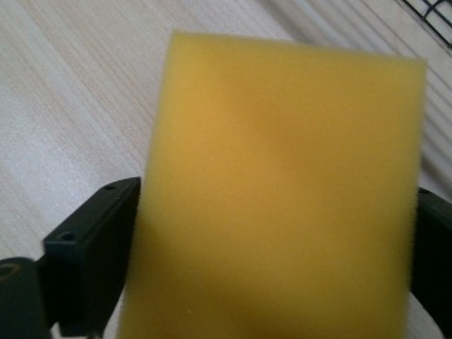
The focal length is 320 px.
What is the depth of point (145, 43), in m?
0.12
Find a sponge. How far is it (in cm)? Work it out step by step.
Position in the image: (285, 163)
Endpoints: (144, 187), (413, 209)
Span in pixels = sqrt((413 - 144)**2 + (209 - 187)**2) = 270 px
Actual span ~ 6.4 cm
Distance from the camera = focal length * actual span / span in pixels = 320 * 6.4 / 270 = 7.6 cm
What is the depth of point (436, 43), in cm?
11.2
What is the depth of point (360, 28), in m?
0.11
